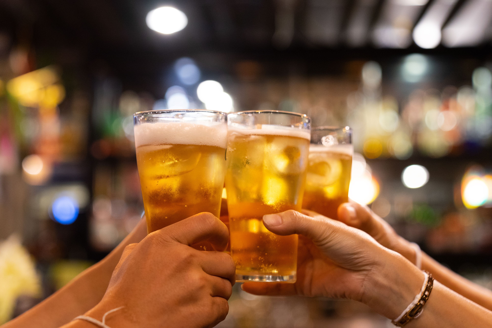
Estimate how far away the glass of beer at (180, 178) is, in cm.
57.8
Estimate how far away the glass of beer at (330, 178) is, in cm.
70.4
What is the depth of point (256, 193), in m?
0.608
